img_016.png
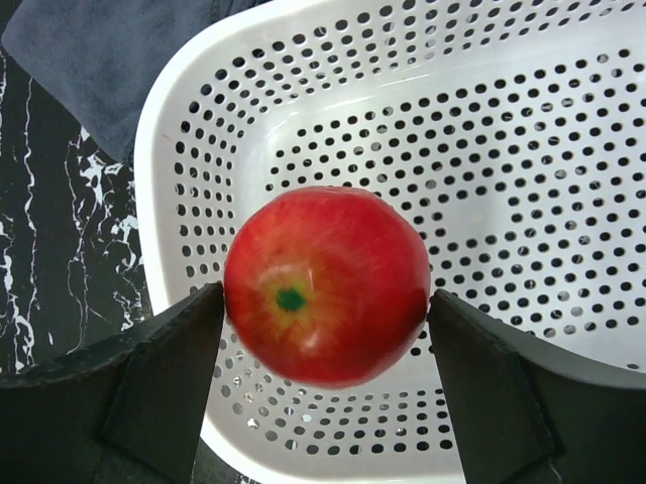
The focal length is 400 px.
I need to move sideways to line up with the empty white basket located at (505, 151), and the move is 11 centimeters to the right.
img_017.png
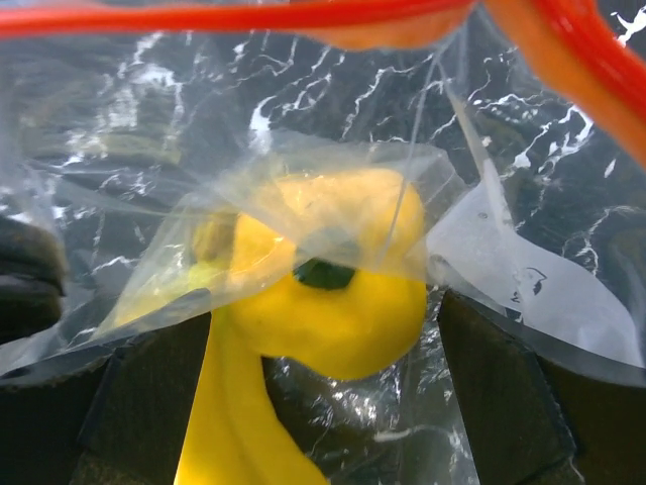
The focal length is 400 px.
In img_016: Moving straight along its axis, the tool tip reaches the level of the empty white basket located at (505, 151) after 12 centimeters.
